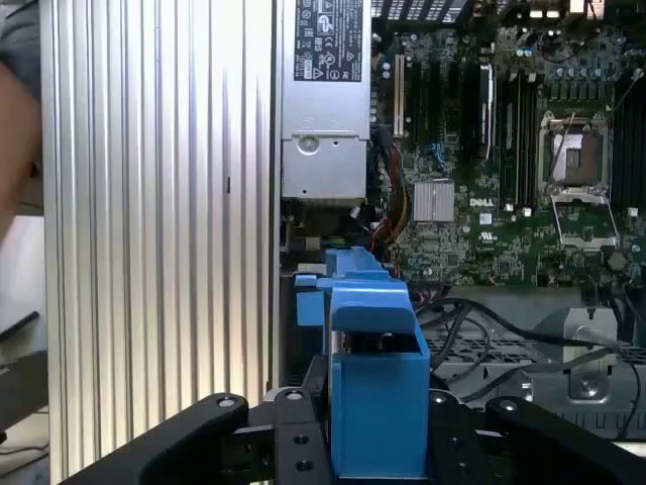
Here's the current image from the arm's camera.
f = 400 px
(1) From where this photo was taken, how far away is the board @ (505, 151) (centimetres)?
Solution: 42.3 cm.
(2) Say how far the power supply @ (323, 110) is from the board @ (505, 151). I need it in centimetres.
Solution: 23.4 cm.
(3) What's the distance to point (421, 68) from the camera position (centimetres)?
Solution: 42.8 cm.
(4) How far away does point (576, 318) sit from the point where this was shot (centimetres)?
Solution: 36.1 cm.
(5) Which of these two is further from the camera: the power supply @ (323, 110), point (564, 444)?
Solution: The power supply @ (323, 110).
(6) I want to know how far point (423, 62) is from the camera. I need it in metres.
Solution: 0.428 m.
